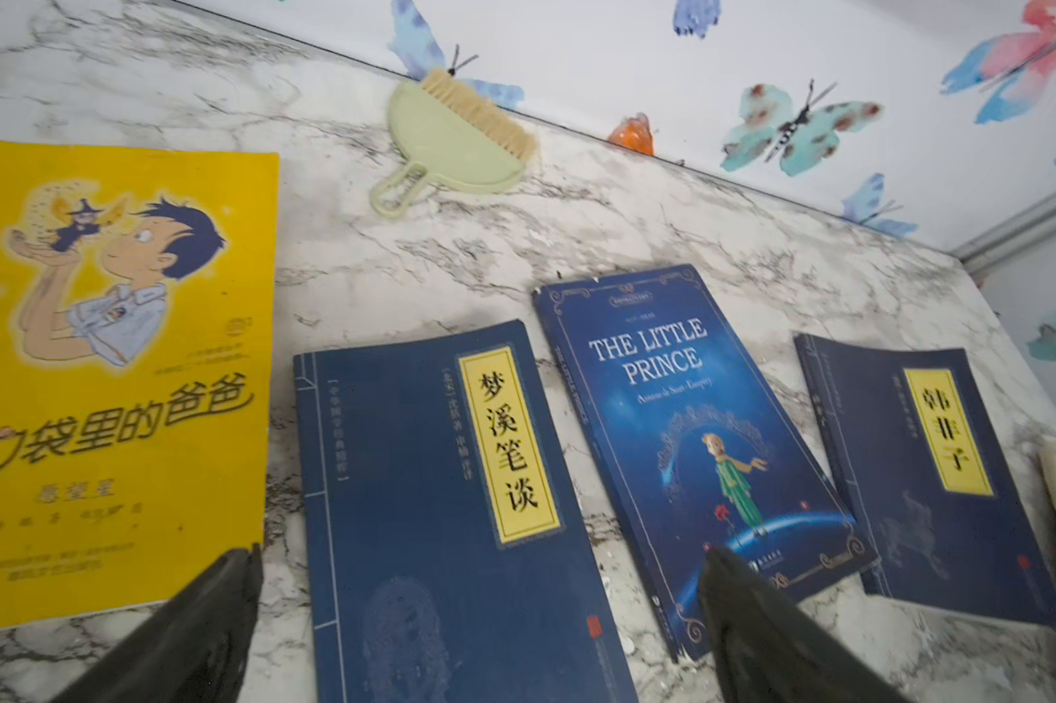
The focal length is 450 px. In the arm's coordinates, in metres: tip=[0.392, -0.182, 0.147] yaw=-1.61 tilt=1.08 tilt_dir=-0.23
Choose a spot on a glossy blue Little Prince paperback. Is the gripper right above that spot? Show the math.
Glossy blue Little Prince paperback: at (695, 429)
Going straight down, the gripper lands at: (369, 590)
Offset right in the picture ≈ 0.195 m
Offset up in the picture ≈ 0.086 m
Picture right, in the arm's axes = (cos(yaw), sin(yaw)) = (cos(-1.61), sin(-1.61)) = (-0.039, -0.999)
Picture up, in the arm's axes = (-sin(yaw), cos(yaw)) = (0.999, -0.039)
Move = offset right × picture right + offset up × picture up = 0.195 × (-0.039, -0.999) + 0.086 × (0.999, -0.039) = (0.078, -0.198) m
New position = tip + move = (0.392, -0.182) + (0.078, -0.198) = (0.470, -0.380) m
Distance to move = √(0.078² + (-0.198)²) = 0.213 m
Lined up (within 0.02 m)? 0.213 ≥ 0.02, so no
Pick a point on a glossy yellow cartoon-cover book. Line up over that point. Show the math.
Glossy yellow cartoon-cover book: at (52, 389)
Going straight down, the gripper lands at: (369, 590)
Offset right in the picture ≈ -0.137 m
Offset up in the picture ≈ 0.064 m
Picture right, in the arm's axes = (cos(yaw), sin(yaw)) = (cos(-1.61), sin(-1.61)) = (-0.039, -0.999)
Picture up, in the arm's axes = (-sin(yaw), cos(yaw)) = (0.999, -0.039)
Move = offset right × picture right + offset up × picture up = -0.137 × (-0.039, -0.999) + 0.064 × (0.999, -0.039) = (0.069, 0.134) m
New position = tip + move = (0.392, -0.182) + (0.069, 0.134) = (0.461, -0.048) m
Distance to move = √(0.069² + 0.134²) = 0.151 m
Lined up already (within 0.02 m)? 0.151 ≥ 0.02, so no
